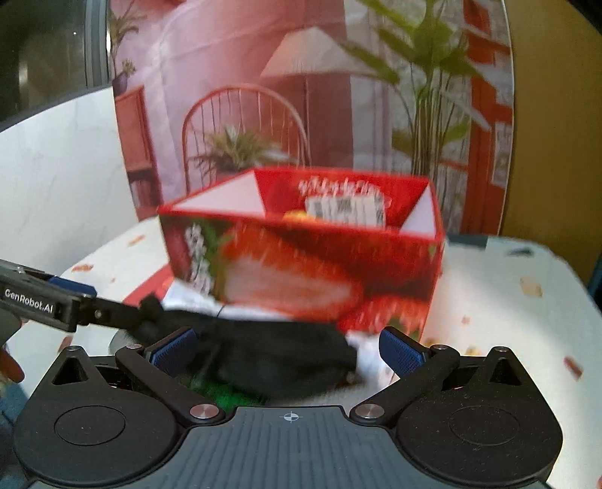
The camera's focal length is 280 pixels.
Query: Where along the depth axis is the point at (465, 215), counting from the camera, in mm? Answer in JSON.
Result: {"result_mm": 569}
Query: Is the camera more than 1000 mm away from the point at (308, 90)? Answer in JSON.
Result: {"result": false}
Query: Which is more close to camera, the point at (138, 71) or the point at (415, 140)? Answer in JSON.
Result: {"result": "point at (415, 140)"}
Query: Measured from the camera, is the point at (222, 263) farther than the point at (279, 79)? Answer in JSON.
Result: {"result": false}
Query: Now find how far the point at (465, 215) is from the point at (279, 79). [mm] Answer in JSON.
Result: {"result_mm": 555}
Query: In this photo, does the point at (100, 334) lie less than 130 mm from the point the shot was taken from? Answer in JSON.
Result: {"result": false}
